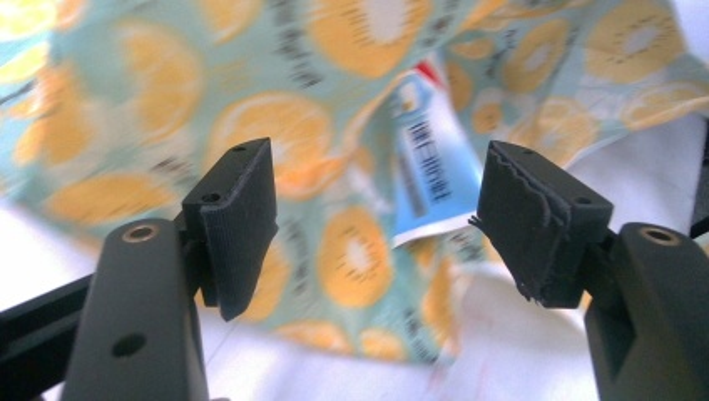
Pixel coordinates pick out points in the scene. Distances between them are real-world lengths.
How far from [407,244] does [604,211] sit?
0.112 metres

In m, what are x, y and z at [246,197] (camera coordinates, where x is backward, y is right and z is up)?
(-0.090, -0.027, 0.001)

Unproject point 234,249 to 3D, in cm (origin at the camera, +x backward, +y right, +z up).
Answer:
(-8.3, -2.8, -1.1)

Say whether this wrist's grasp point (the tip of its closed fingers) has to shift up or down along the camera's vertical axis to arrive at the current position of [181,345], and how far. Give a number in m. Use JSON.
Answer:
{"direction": "down", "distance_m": 0.025}

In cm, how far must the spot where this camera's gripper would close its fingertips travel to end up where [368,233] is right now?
7.6

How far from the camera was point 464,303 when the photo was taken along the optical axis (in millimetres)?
182

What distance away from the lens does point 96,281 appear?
0.063 meters

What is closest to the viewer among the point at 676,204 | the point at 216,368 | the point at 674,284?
the point at 674,284

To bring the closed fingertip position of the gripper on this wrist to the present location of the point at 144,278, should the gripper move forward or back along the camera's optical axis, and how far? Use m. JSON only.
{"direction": "back", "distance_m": 0.044}

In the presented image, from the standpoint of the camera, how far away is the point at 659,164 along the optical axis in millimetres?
239

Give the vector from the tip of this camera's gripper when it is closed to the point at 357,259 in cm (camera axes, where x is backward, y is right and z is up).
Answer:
(-6.6, -0.4, -3.3)

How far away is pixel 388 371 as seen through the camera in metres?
0.167

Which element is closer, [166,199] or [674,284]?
[674,284]

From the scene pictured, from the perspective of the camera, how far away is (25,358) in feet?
0.207

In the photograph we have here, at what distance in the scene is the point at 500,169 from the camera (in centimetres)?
10.0

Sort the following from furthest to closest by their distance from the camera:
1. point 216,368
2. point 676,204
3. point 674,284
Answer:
point 676,204, point 216,368, point 674,284

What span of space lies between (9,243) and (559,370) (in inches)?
10.35

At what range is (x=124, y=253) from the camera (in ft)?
0.229

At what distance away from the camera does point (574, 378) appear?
17.7 centimetres

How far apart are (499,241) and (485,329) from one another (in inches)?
3.81

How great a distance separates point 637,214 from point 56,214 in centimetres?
31.7

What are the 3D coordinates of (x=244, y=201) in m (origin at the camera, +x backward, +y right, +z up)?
(-0.088, -0.027, 0.000)

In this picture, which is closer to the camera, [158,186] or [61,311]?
[61,311]

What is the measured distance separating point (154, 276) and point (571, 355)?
0.197 metres

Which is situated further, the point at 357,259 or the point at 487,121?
the point at 487,121

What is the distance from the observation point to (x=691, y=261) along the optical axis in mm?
65
